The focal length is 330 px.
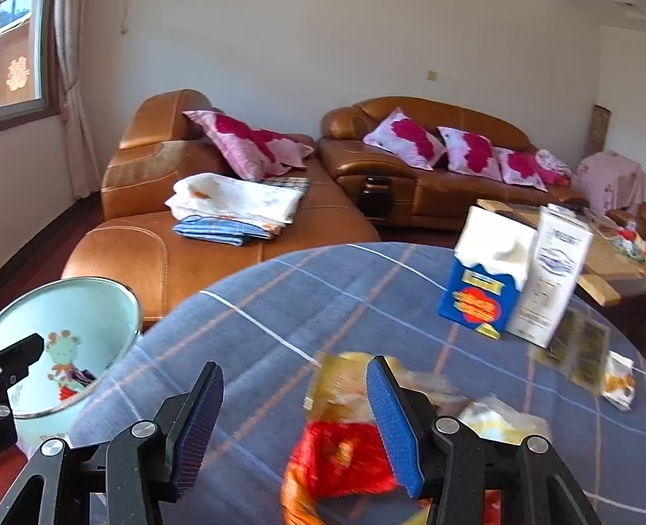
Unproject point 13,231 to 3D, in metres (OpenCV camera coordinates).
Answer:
(-1.820, -0.233, 1.270)

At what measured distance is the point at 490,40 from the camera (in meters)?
2.262

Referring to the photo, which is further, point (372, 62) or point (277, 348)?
point (372, 62)

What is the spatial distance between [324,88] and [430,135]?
90.5 centimetres

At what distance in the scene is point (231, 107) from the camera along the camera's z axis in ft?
7.431

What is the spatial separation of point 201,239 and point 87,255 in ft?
1.210

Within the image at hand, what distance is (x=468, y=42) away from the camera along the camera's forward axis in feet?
7.428

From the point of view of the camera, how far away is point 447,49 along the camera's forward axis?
7.508 ft

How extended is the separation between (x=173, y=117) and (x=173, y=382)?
136.6cm

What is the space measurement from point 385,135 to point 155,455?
2223mm

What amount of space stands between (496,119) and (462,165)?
0.888m

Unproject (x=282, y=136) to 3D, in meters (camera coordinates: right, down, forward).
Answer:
(-0.236, -0.781, 1.905)

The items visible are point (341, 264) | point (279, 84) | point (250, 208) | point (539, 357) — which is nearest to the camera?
point (539, 357)

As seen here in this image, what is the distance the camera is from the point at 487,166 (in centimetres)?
211.9

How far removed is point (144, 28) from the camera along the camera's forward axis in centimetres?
176.2

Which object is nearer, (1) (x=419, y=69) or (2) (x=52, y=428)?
(2) (x=52, y=428)

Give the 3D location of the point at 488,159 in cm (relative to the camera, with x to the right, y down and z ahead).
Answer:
(124.9, -77.7, 213.9)

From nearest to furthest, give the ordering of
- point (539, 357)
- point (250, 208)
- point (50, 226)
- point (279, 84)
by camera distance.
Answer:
point (539, 357) < point (250, 208) < point (50, 226) < point (279, 84)

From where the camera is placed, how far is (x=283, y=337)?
26.6 cm

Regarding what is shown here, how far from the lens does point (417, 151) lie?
1994 millimetres

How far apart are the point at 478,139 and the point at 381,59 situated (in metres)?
1.003

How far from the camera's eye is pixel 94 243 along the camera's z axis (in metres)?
0.832

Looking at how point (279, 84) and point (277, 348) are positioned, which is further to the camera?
point (279, 84)
